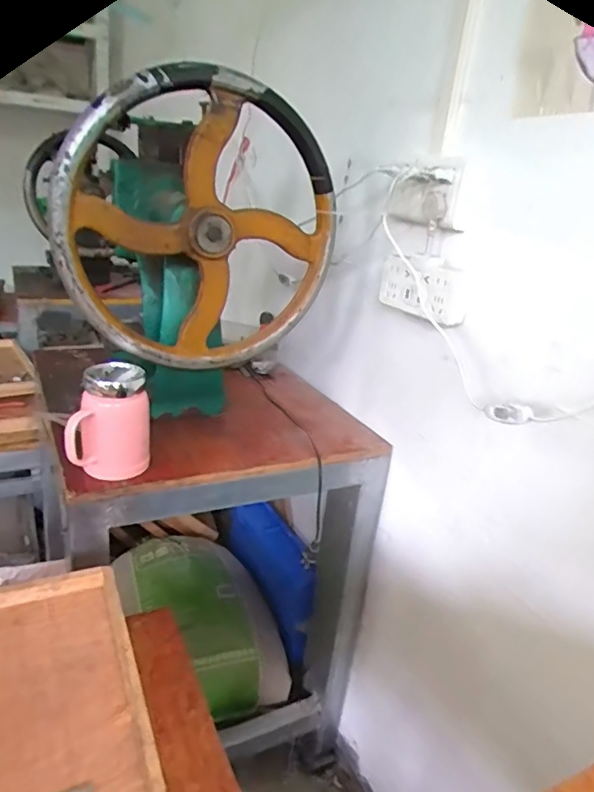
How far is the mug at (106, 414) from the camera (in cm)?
73.8
